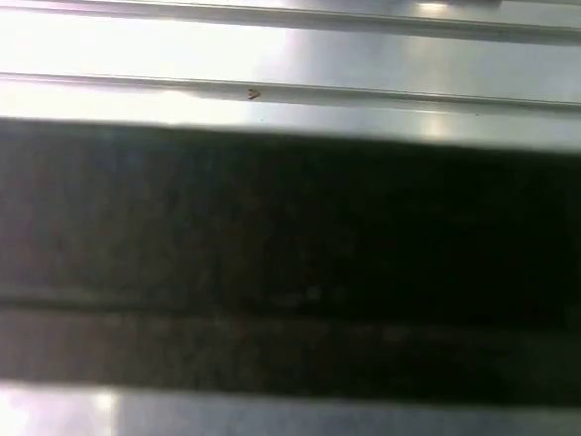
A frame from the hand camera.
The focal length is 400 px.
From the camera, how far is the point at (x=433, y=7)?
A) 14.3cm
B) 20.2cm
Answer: B
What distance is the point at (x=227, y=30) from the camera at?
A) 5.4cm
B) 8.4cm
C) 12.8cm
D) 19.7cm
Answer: D
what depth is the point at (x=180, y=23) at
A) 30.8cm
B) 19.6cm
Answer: B
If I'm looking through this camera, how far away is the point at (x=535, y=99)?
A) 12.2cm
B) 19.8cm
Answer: B
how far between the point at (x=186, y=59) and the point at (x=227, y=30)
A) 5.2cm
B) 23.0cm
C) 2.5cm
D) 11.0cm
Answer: C
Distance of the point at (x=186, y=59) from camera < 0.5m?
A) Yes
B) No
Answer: A
